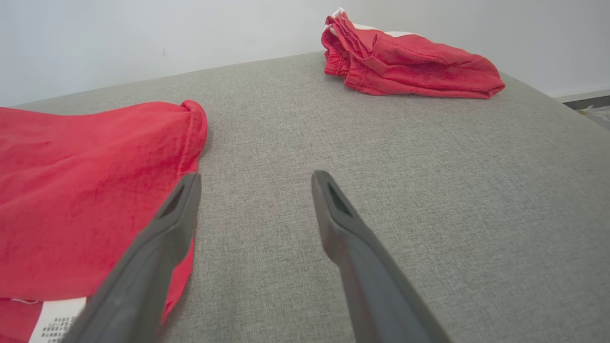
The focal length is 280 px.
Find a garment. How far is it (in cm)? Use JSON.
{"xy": [390, 62], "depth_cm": 27.8}
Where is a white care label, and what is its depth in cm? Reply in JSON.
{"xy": [60, 311], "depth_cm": 14.9}
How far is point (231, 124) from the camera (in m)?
0.28
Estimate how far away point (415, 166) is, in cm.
21.2
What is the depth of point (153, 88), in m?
0.39
